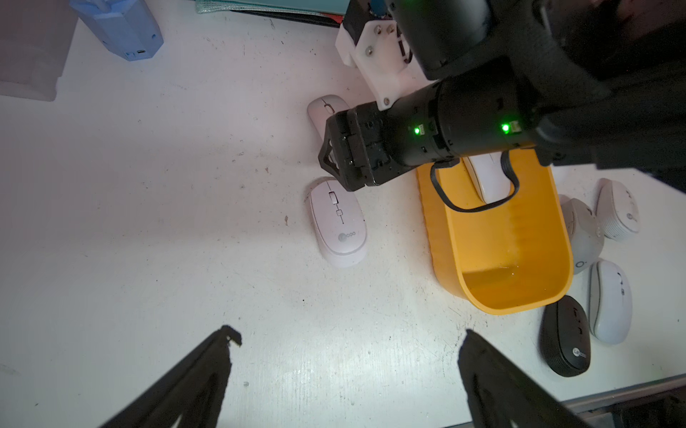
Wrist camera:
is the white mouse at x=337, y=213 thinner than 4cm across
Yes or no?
No
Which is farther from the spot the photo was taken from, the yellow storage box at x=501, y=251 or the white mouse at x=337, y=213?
The yellow storage box
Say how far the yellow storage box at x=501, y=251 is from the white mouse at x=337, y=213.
About 24.7cm
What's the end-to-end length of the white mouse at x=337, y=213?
About 9.9cm
